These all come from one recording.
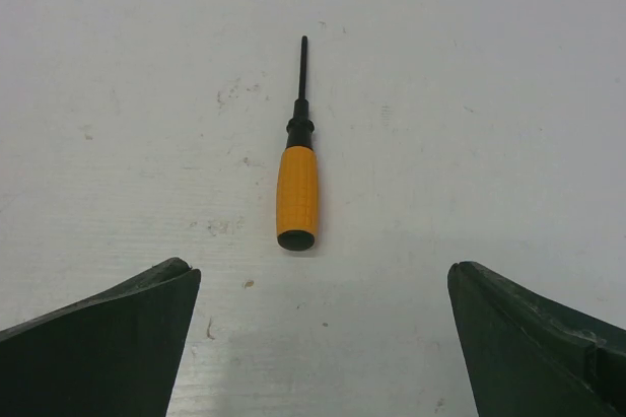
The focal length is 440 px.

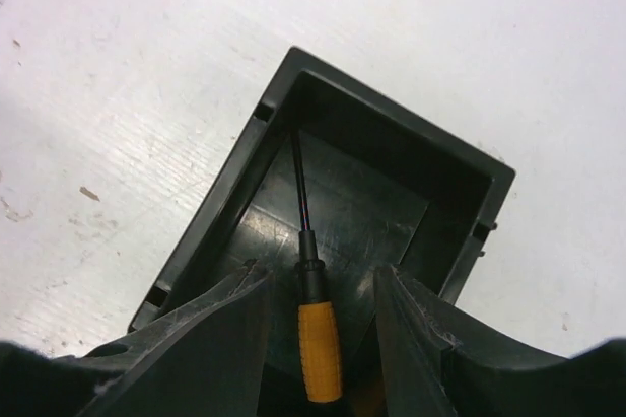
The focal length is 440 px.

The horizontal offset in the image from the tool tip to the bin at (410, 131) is 4.0cm right.
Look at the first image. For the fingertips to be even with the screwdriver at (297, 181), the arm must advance 7.6cm.
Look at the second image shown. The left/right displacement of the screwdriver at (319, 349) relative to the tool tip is 0.3cm left.
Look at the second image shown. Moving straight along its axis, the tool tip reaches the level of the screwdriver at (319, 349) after 1.5cm.
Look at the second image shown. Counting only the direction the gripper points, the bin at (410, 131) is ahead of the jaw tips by 7.9cm.
